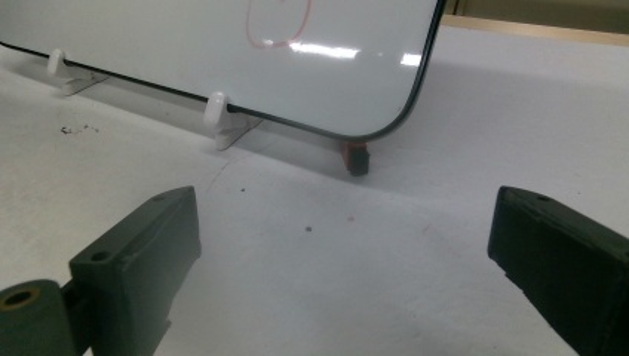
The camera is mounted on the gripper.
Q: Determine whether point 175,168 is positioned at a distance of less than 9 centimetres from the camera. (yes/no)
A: No.
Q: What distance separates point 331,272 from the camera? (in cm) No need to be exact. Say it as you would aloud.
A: Fifteen centimetres.
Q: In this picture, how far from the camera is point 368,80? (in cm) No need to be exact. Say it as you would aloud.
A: Sixteen centimetres.
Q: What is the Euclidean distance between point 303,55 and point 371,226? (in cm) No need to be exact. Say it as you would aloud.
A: Ten centimetres.
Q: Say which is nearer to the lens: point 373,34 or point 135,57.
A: Point 373,34.
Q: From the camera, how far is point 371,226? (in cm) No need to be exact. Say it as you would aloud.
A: Sixteen centimetres.
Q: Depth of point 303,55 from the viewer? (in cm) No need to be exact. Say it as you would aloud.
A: Seventeen centimetres.
